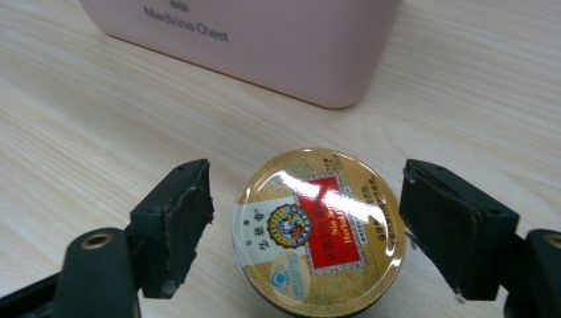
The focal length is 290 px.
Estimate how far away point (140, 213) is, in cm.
6.5
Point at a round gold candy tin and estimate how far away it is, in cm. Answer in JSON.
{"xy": [320, 229], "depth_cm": 11.2}
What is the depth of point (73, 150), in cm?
16.2
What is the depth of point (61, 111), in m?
0.176
